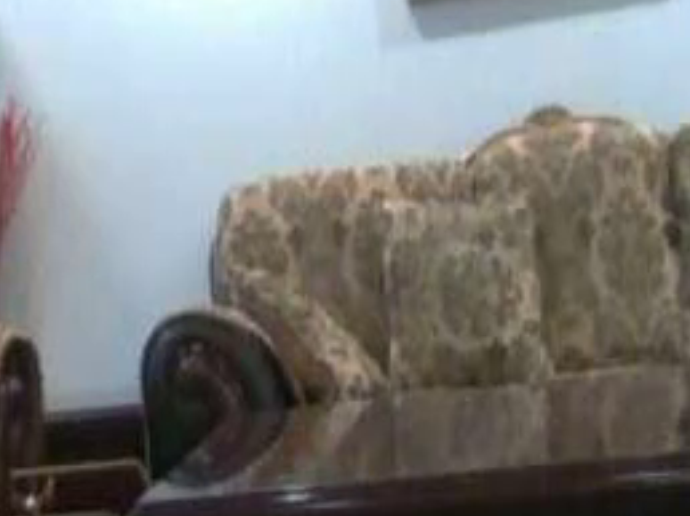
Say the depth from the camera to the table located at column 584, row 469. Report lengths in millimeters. Maybe 784mm.
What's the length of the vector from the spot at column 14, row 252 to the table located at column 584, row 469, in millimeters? Around 2426mm, point to point.
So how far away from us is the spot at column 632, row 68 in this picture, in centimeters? 291.5cm.
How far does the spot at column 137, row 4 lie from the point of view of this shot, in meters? Somewhere near 2.871m.
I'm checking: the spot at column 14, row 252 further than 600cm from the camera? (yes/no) No
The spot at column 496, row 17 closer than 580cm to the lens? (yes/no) Yes
